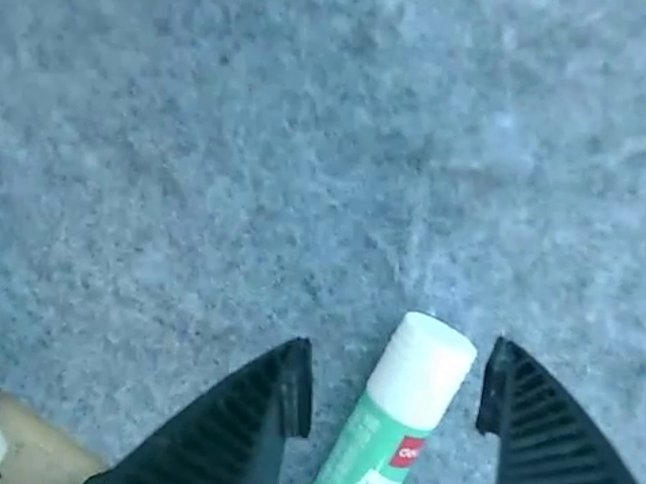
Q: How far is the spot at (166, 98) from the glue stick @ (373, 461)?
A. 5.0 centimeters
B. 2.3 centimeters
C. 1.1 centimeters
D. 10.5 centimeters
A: D
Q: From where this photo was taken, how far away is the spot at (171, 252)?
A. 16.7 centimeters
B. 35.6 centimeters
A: A
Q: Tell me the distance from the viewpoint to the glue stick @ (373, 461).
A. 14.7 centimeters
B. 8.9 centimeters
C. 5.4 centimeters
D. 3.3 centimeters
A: A
